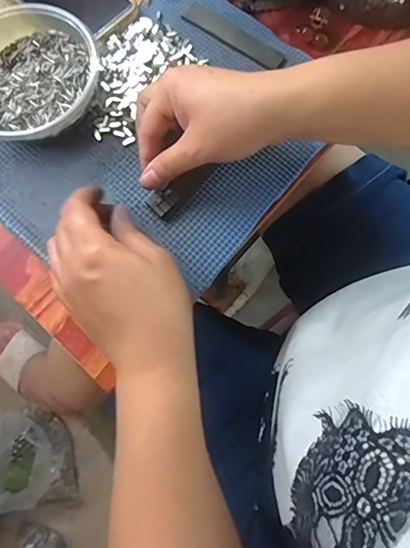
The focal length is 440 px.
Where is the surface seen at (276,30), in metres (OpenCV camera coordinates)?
(0.065, -0.221, 0.380)

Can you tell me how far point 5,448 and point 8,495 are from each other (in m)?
0.096

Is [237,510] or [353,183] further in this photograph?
[353,183]

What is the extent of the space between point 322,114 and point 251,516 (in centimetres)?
34.3

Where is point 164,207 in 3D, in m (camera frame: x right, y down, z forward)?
(-0.031, -0.051, 0.335)

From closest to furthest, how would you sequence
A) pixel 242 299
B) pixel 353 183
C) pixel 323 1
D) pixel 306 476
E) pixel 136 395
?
pixel 306 476
pixel 136 395
pixel 323 1
pixel 353 183
pixel 242 299

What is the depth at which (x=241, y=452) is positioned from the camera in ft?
1.420

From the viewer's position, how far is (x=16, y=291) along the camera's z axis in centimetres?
34.7

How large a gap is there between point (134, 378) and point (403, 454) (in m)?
0.148

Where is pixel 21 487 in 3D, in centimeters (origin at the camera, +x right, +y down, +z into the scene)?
(-33.3, 38.2, 86.1)

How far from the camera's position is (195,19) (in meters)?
0.372

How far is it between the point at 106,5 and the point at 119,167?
15.3cm

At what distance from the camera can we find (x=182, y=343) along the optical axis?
0.921 ft

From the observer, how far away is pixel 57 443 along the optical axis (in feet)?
3.018

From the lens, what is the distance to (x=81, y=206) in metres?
0.284

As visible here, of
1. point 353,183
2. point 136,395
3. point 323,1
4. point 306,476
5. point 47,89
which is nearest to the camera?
point 306,476

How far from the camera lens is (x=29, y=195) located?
0.351m

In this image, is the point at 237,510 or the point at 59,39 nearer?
the point at 59,39

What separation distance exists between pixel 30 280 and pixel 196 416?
167 millimetres

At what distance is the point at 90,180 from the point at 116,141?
0.038 m

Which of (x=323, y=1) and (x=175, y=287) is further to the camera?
(x=323, y=1)

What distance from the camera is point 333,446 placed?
0.230 m

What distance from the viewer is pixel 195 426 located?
0.283 metres
